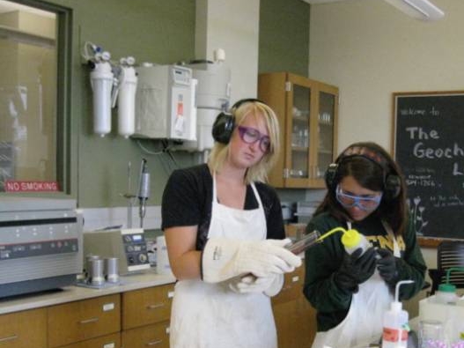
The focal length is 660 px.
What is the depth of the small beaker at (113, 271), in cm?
330.1
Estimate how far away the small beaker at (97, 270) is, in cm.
322.3
